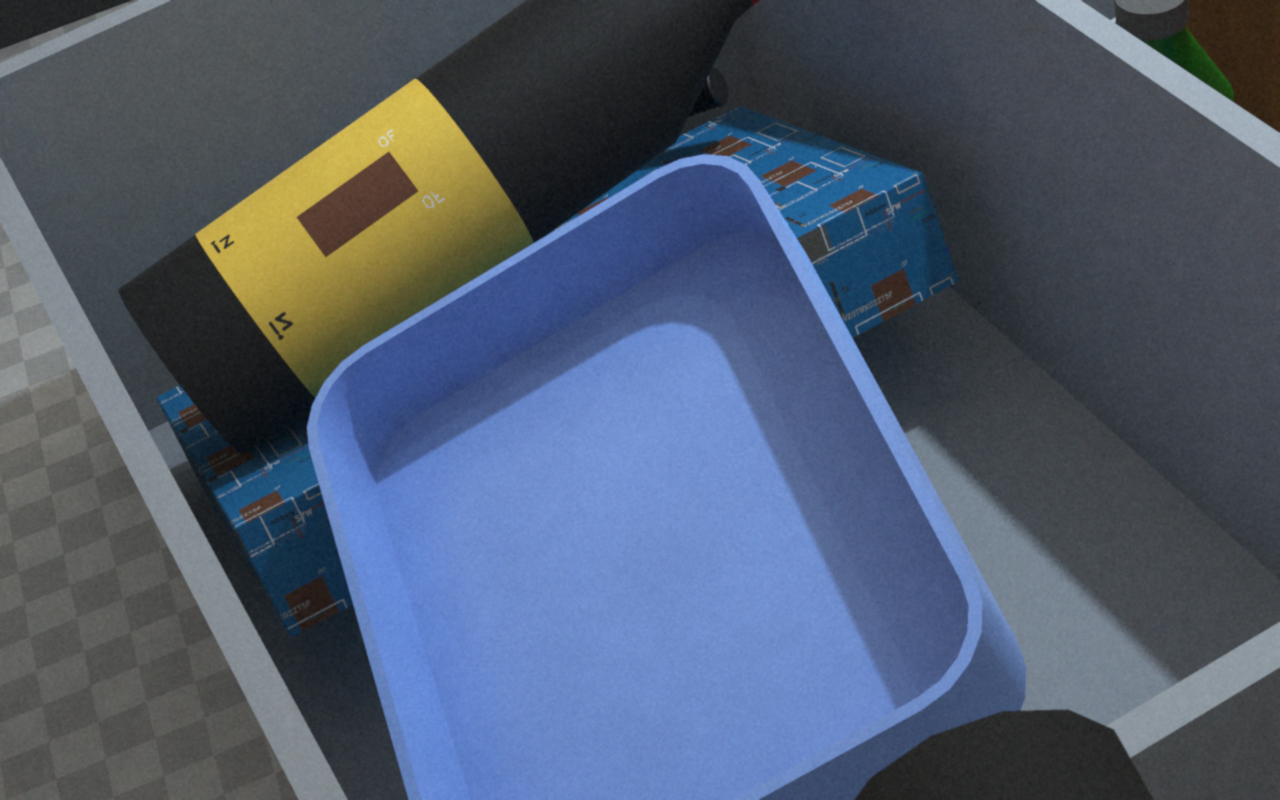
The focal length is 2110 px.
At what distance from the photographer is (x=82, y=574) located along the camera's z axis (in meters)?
1.025

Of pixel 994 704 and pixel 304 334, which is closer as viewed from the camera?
pixel 994 704

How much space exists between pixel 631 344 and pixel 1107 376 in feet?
0.745

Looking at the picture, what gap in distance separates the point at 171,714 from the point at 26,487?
0.194 metres

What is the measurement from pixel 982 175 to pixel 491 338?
24.5 cm

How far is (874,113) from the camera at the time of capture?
102.1cm

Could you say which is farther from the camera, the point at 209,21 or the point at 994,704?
the point at 209,21

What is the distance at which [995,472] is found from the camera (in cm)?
94.5

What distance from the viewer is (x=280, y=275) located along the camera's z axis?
2.849ft

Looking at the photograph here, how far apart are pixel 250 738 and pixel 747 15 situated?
45.8cm

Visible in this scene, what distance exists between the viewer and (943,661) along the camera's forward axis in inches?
27.66

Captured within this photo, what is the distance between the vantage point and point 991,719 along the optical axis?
1.323 feet

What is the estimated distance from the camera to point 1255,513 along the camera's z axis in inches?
33.91

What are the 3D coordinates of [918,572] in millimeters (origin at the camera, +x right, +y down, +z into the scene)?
(96, 59, 725)

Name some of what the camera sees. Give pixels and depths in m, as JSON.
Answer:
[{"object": "tray", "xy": [649, 522], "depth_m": 0.786}]

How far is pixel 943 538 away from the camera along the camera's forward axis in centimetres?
67.4

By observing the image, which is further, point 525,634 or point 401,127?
point 401,127

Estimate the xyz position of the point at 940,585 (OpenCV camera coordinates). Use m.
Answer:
(0.102, 0.063, 0.718)
